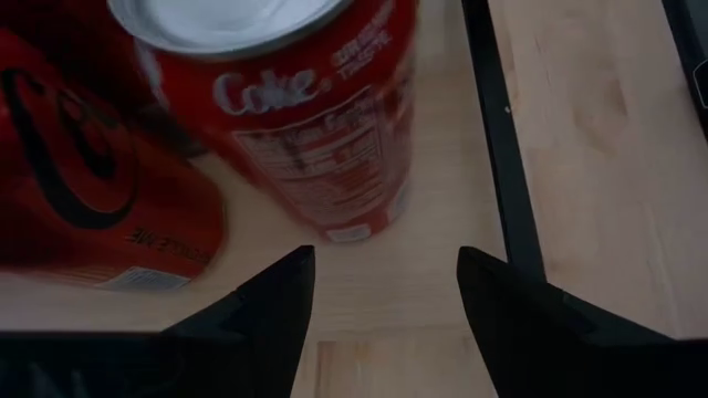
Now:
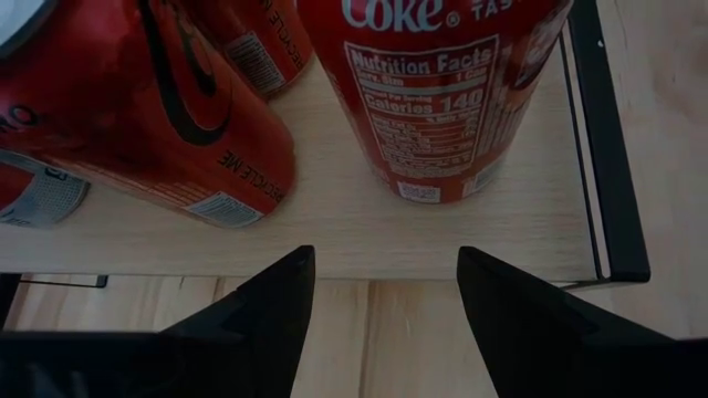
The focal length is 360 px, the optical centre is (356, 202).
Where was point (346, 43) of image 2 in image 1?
moved
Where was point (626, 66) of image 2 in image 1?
[550, 106]
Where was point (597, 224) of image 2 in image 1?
hidden
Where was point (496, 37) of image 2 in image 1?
moved
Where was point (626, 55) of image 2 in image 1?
[550, 96]
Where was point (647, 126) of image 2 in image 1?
[572, 161]
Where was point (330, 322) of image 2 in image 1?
hidden
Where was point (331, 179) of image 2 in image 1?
[262, 237]
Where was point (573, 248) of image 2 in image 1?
hidden
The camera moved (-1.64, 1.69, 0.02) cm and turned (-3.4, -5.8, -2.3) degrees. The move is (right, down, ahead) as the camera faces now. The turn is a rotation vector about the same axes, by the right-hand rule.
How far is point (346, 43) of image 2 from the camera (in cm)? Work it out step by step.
Match in image 1: it moved, so can't triangulate
Estimated depth ≈ 7.2 cm
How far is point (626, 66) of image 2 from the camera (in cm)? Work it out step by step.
Match in image 1: (550, 106)
Lens distortion: small
With the camera's turn undone = (550, 106) rotated by (3.4, 5.8, 2.3) degrees = (609, 85)
Parallax in y = 85 - 66 = 19 px
Pixels from centre = 85 - 202 = -117 px
Depth = (focal length × move down - pixels from centre × move ahead) / parallax = (360 × 1.69 - (-117) × 0.02) / 19 = (608.4 - (-2.34)) / 19 = 610.74 / 19 = 32.1 cm
